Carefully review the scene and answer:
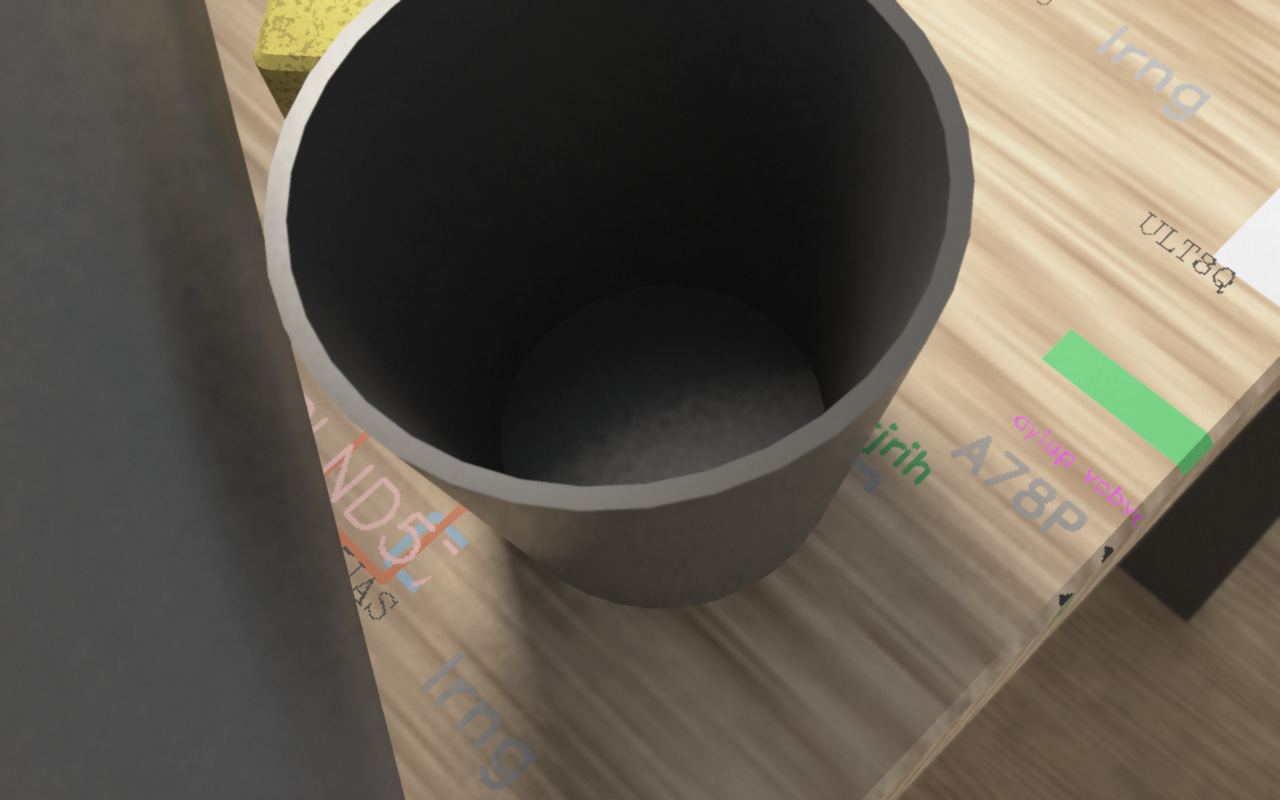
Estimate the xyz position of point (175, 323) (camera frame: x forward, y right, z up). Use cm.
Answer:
(19.9, -6.2, 1.0)

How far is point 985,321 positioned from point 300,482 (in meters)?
0.126

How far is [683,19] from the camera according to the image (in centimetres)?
22.3

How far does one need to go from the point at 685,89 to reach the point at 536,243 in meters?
0.040

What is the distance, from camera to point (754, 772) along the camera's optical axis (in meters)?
0.243

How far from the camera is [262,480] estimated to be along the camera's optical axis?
0.721 feet

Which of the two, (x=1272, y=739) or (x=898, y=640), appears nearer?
(x=898, y=640)

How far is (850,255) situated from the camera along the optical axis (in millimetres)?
235

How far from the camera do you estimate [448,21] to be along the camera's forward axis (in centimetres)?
21.5

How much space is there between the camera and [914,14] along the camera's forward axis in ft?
0.995

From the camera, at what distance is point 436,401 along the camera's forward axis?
0.776 ft

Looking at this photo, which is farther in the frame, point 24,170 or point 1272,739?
point 1272,739

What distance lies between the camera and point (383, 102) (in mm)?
214

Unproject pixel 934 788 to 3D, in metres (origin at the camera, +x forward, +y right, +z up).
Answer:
(1.033, 0.204, -0.269)

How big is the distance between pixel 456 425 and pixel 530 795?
0.062m

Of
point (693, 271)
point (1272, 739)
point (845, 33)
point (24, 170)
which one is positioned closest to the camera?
point (24, 170)

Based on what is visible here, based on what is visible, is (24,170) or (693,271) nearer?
(24,170)

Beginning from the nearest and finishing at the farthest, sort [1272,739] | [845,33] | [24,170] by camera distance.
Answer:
[24,170], [845,33], [1272,739]

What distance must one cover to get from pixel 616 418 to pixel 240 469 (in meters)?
0.079

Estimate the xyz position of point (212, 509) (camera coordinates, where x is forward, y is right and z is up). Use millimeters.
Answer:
(186, -53, -14)

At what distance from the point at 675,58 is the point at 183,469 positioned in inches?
3.94

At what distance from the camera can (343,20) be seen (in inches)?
10.76

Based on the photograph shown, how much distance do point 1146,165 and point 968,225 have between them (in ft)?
0.383
